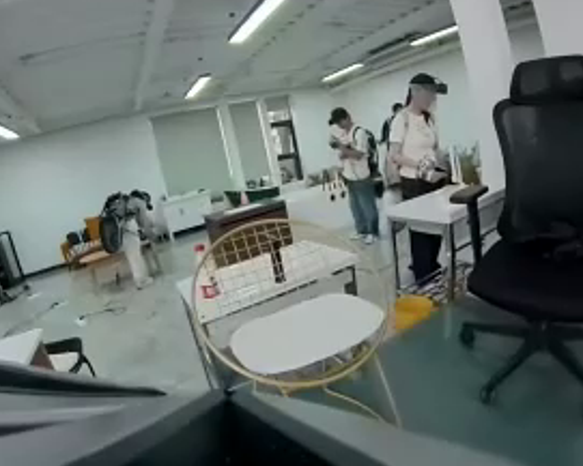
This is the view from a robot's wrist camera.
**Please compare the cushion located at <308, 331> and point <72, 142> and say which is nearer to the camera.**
It's the cushion located at <308, 331>.

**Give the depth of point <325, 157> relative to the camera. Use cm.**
About 530.4 cm.

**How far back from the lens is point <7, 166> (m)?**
About 3.925 m.

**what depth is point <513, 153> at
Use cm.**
About 119.0 cm from the camera.

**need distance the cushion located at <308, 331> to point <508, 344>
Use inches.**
I'd say 39.1 in.

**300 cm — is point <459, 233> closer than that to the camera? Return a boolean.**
true

